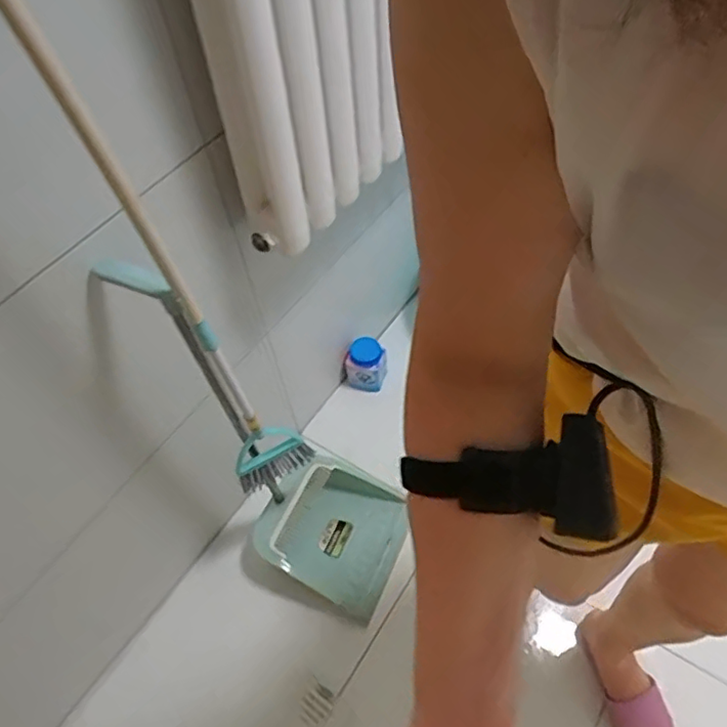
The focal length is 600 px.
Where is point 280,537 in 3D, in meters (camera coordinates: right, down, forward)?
(-0.160, 0.332, 1.152)

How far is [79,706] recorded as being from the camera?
1.078 meters

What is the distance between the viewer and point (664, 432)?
38.8cm

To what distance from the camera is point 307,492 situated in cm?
119.5

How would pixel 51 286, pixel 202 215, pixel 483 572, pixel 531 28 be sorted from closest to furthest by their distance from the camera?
1. pixel 531 28
2. pixel 483 572
3. pixel 51 286
4. pixel 202 215

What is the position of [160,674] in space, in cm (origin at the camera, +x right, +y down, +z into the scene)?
(-39.5, 60.3, 116.9)

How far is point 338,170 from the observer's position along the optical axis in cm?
86.1

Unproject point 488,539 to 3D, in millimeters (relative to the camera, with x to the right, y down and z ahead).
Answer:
(70, 98, 334)

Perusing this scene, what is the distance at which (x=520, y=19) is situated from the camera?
191mm

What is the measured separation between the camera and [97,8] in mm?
568

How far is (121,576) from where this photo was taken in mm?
1053

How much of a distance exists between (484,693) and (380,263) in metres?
1.077

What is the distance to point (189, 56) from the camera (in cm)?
70.2

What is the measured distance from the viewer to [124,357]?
0.864 m

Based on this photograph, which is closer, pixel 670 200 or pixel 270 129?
pixel 670 200

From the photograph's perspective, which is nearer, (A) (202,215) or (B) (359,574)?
(A) (202,215)

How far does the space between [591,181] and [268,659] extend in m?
1.288

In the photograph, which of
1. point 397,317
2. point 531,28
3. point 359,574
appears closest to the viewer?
point 531,28

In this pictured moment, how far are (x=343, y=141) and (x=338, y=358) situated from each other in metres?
0.623

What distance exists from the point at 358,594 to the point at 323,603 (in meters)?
0.079

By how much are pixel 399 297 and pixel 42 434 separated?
0.906m

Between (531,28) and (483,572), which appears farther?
(483,572)

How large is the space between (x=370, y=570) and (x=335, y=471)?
206 mm
